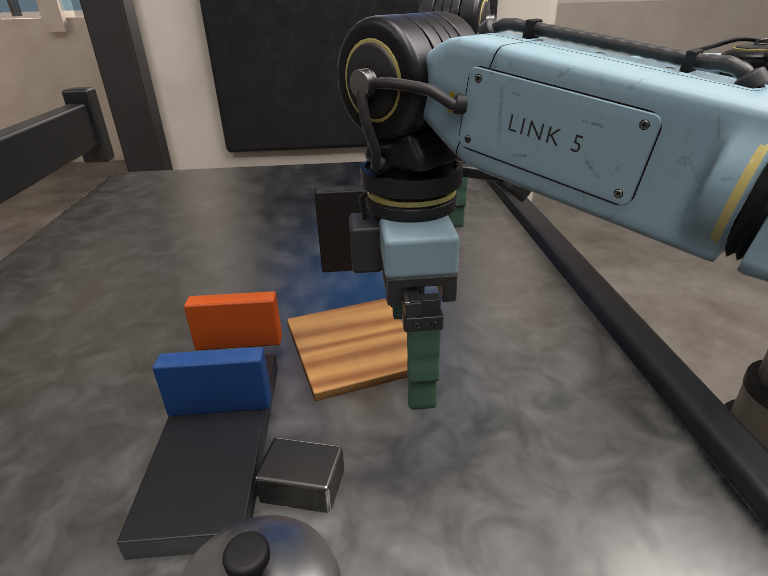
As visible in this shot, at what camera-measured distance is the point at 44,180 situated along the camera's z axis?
4.271 m

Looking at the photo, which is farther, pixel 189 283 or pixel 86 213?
pixel 86 213

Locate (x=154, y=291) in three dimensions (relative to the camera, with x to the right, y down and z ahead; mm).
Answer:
(-399, 6, 871)

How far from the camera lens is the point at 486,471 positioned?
1.720 feet

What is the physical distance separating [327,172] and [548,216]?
2250 millimetres

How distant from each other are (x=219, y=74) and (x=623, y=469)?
1.668 metres

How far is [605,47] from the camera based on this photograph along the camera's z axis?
243 mm

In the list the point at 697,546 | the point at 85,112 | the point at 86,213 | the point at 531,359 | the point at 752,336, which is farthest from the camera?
the point at 752,336

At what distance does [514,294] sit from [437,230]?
548 millimetres

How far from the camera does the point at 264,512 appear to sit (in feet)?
1.602

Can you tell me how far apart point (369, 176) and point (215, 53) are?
1.586 metres

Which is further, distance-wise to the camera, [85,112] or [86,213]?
[85,112]

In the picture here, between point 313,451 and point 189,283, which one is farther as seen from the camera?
point 189,283

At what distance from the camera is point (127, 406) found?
62.2 cm

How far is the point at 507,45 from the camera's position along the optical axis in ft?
0.797

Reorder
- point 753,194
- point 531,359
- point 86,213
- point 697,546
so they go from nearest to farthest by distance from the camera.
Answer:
point 753,194, point 697,546, point 531,359, point 86,213

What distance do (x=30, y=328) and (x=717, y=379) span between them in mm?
2138

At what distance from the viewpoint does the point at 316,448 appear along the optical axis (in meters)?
0.508

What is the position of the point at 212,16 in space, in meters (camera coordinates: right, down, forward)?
(-0.544, -0.862, 1.590)

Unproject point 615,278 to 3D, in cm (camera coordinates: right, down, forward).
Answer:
(118.9, -4.9, 257.4)

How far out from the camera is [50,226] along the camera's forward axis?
1141mm

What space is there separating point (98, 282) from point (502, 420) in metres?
0.745

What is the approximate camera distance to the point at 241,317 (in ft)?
2.145
